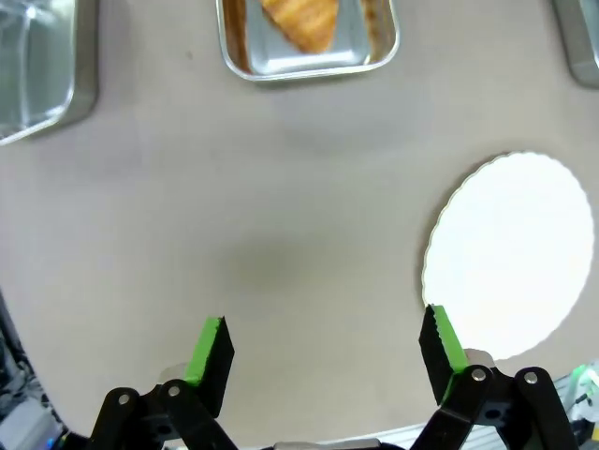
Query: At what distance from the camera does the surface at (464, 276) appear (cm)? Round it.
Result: About 30 cm
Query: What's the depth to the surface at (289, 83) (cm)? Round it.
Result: About 27 cm
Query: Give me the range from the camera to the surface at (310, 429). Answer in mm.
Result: About 347 mm
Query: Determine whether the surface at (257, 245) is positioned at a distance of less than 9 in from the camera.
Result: No
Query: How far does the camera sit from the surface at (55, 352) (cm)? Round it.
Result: About 32 cm
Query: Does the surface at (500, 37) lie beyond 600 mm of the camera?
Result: No
